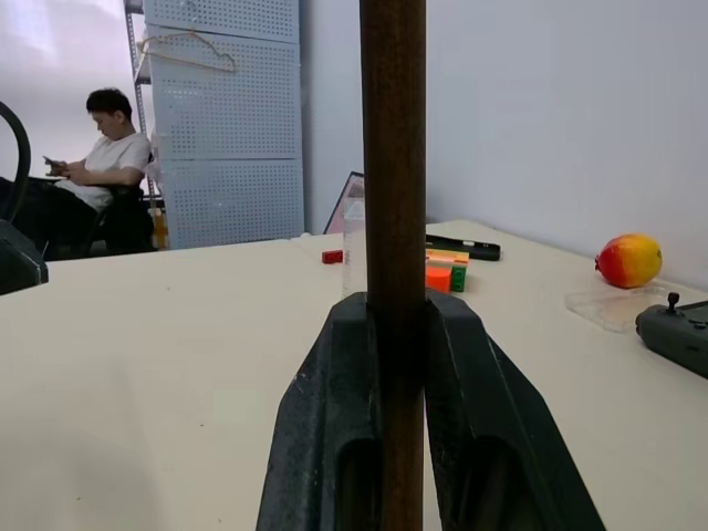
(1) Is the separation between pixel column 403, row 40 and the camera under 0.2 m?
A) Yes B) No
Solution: A
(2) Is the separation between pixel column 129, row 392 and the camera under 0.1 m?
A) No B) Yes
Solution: A
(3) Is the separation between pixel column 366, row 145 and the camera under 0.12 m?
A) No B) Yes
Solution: B
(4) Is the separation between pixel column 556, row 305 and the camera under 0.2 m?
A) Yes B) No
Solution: B
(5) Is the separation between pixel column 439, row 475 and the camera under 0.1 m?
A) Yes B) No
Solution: A
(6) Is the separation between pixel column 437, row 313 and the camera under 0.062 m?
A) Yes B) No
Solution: B
